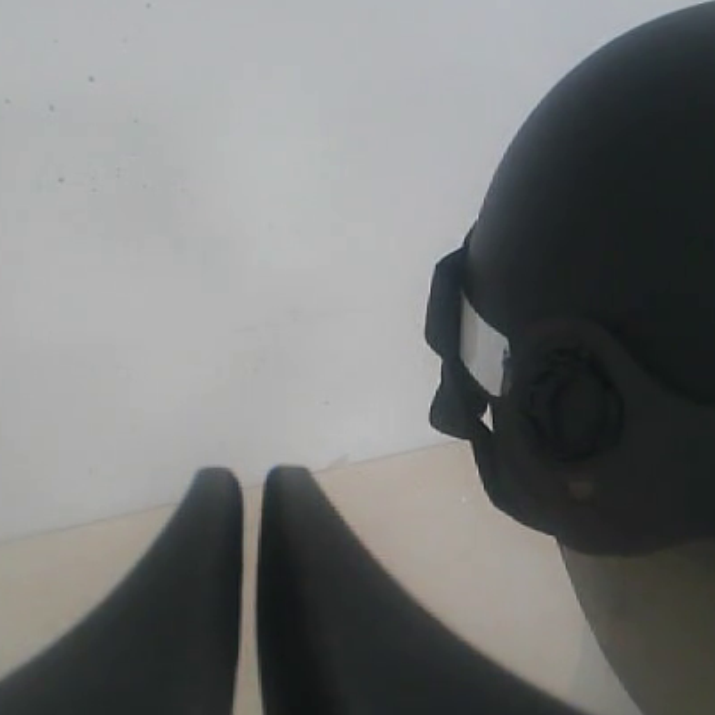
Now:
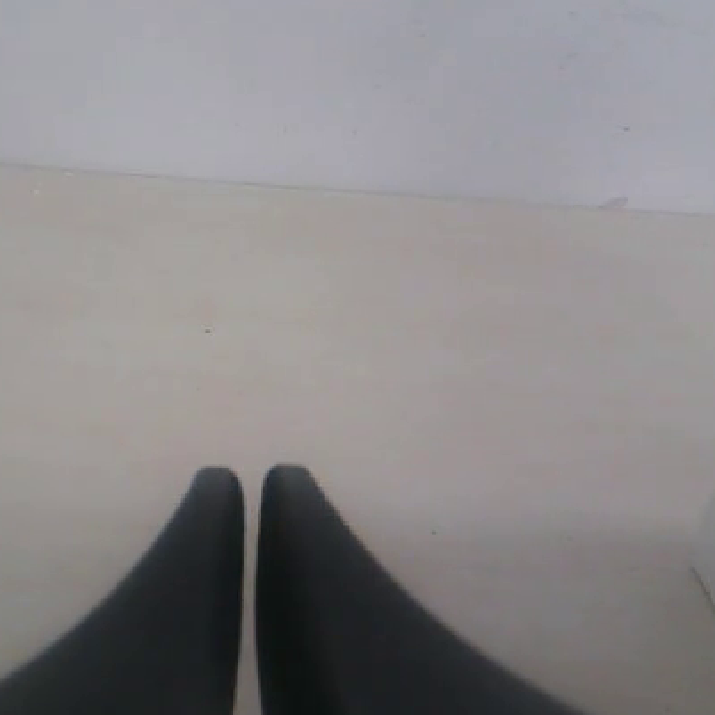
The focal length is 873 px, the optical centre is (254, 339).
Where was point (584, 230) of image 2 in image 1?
hidden
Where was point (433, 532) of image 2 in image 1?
out of view
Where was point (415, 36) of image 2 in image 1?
[127, 390]
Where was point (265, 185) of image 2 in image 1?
[21, 550]
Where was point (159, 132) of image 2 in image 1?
out of view
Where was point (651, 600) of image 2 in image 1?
out of view
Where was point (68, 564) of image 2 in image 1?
out of view
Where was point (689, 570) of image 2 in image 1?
out of view
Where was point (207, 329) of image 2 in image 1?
out of view
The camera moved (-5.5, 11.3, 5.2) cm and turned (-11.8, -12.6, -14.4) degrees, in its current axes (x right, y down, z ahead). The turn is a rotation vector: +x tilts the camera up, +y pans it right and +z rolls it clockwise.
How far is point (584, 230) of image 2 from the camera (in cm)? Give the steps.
Same point in image 1: hidden, so can't triangulate
Depth ≈ 69.9 cm
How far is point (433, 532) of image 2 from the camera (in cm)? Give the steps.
Same point in image 1: out of view, so can't triangulate
Depth ≈ 39.3 cm
